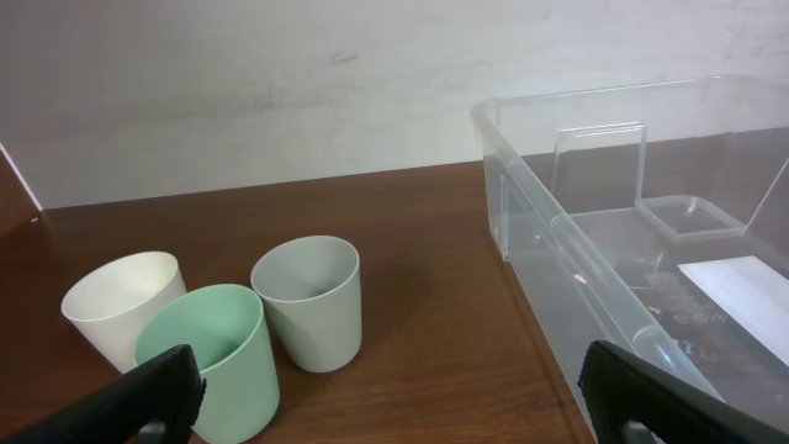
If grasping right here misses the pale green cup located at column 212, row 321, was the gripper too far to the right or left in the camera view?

right

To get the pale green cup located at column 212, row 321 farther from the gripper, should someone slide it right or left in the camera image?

left

